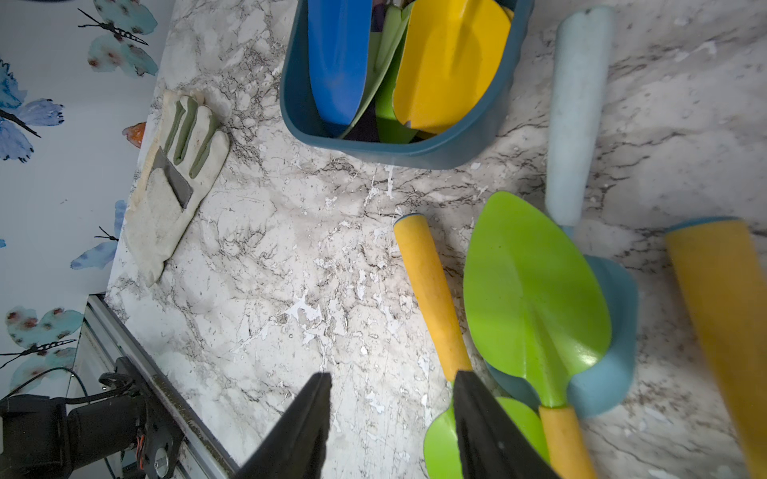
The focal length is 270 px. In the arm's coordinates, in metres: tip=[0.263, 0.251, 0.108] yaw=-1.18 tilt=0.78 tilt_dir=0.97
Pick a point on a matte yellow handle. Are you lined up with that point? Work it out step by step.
Matte yellow handle: pixel (432, 290)
Where the gripper would land if lowered straight down: (446, 348)
Error right in the picture ≈ -0.009 m
Error up in the picture ≈ 0.032 m
Picture right, in the arm's axes = (cos(yaw), sin(yaw)) = (cos(-1.18), sin(-1.18)) = (0.381, -0.925)
Picture up, in the arm's axes = (-sin(yaw), cos(yaw)) = (0.925, 0.381)
Move = error right × picture right + error up × picture up = -0.009 × (0.381, -0.925) + 0.032 × (0.925, 0.381) = (0.026, 0.021) m
New position = tip + move = (0.263, 0.251) + (0.026, 0.021) = (0.289, 0.272) m
Distance to move = √(0.026² + 0.021²) = 0.033 m
Lined up (within 0.02 m)? 0.033 ≥ 0.02, so no
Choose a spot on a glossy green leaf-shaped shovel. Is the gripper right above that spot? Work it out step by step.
Glossy green leaf-shaped shovel: pixel (535, 298)
Where the gripper would land if lowered straight down: (446, 348)
Error right in the picture ≈ 0.048 m
Error up in the picture ≈ 0.028 m
Picture right, in the arm's axes = (cos(yaw), sin(yaw)) = (cos(-1.18), sin(-1.18)) = (0.381, -0.925)
Picture up, in the arm's axes = (-sin(yaw), cos(yaw)) = (0.925, 0.381)
Move = error right × picture right + error up × picture up = 0.048 × (0.381, -0.925) + 0.028 × (0.925, 0.381) = (0.044, -0.034) m
New position = tip + move = (0.263, 0.251) + (0.044, -0.034) = (0.307, 0.217) m
Distance to move = √(0.044² + (-0.034)²) = 0.056 m
Lined up (within 0.02 m)? 0.056 ≥ 0.02, so no
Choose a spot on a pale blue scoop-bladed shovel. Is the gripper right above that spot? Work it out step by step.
Pale blue scoop-bladed shovel: pixel (578, 112)
Where the gripper would land if lowered straight down: (446, 348)
Error right in the picture ≈ 0.075 m
Error up in the picture ≈ 0.115 m
Picture right, in the arm's axes = (cos(yaw), sin(yaw)) = (cos(-1.18), sin(-1.18)) = (0.381, -0.925)
Picture up, in the arm's axes = (-sin(yaw), cos(yaw)) = (0.925, 0.381)
Move = error right × picture right + error up × picture up = 0.075 × (0.381, -0.925) + 0.115 × (0.925, 0.381) = (0.135, -0.026) m
New position = tip + move = (0.263, 0.251) + (0.135, -0.026) = (0.398, 0.225) m
Distance to move = √(0.135² + (-0.026)²) = 0.137 m
Lined up (within 0.02 m)? 0.137 ≥ 0.02, so no
